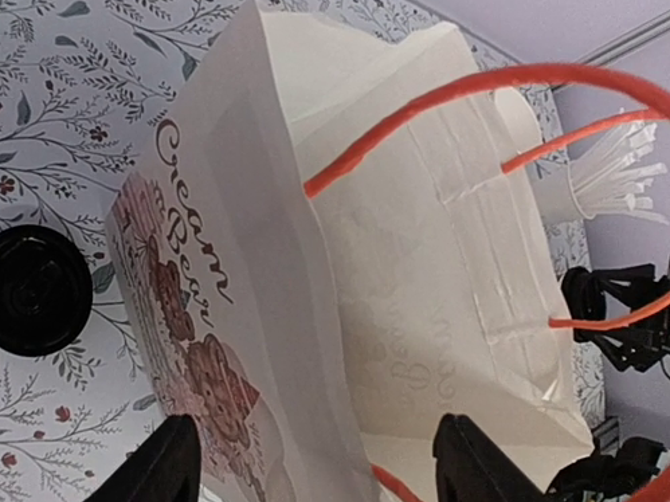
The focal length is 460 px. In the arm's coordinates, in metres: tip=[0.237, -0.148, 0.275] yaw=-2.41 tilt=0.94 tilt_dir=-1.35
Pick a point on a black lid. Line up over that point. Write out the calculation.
Black lid: pixel (30, 279)
Where the gripper would land: (120, 378)
Offset right in the image: about -0.076 m
Offset up in the image: about 0.062 m
Image right, in the arm's axes = (cos(yaw), sin(yaw)) = (cos(-2.41), sin(-2.41)) = (-0.744, -0.668)
Image up, in the arm's axes = (-sin(yaw), cos(yaw)) = (0.668, -0.744)
Move = offset right * image right + offset up * image up = -0.076 * (-0.744, -0.668) + 0.062 * (0.668, -0.744) = (0.098, 0.005) m
New position = tip + move = (0.237, -0.148) + (0.098, 0.005) = (0.335, -0.143) m
Distance to move = sqrt(0.098^2 + 0.005^2) = 0.098 m
Lined up already (within 0.02 m)? 0.098 >= 0.02, so no
